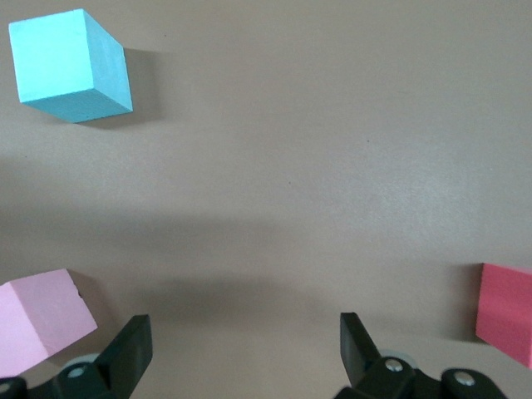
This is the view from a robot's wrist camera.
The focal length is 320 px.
the light blue cube at pixel x=71, y=71 alignment move from the gripper's centerline: Left 133 millimetres, up 146 millimetres.
distance, fingertips to the pink block at pixel x=45, y=313: 179 millimetres.
the light blue cube at pixel x=71, y=71 range from camera: 234 millimetres.
